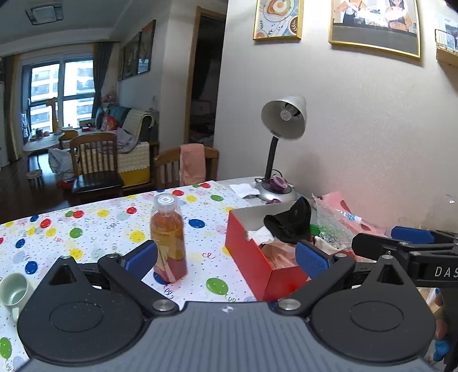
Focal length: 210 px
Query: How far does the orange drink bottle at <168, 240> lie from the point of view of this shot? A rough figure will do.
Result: Approx. 36 cm
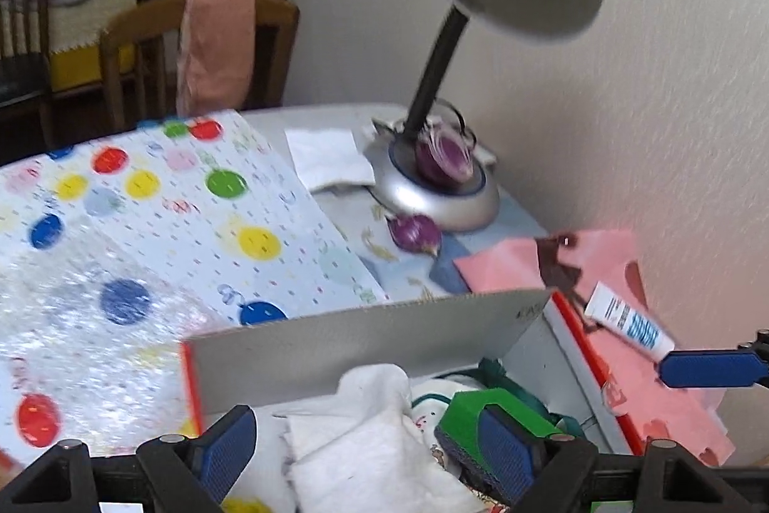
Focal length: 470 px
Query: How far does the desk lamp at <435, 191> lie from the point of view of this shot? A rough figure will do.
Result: Approx. 50 cm
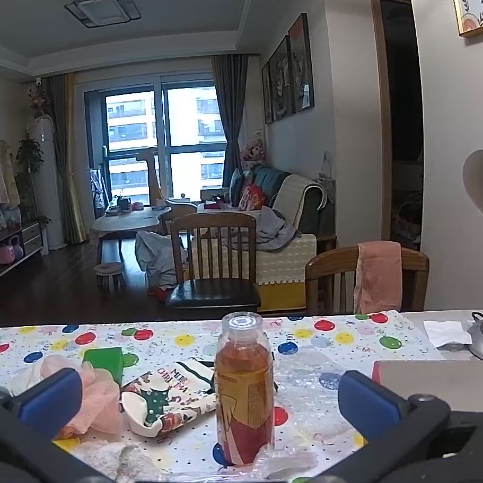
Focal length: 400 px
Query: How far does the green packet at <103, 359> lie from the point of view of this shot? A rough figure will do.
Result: Approx. 65 cm
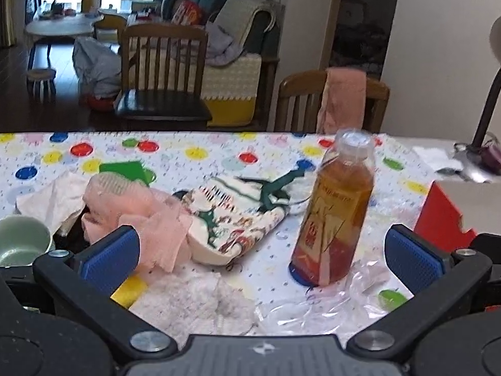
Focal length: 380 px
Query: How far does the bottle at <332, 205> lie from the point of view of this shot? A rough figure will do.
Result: Approx. 38 cm
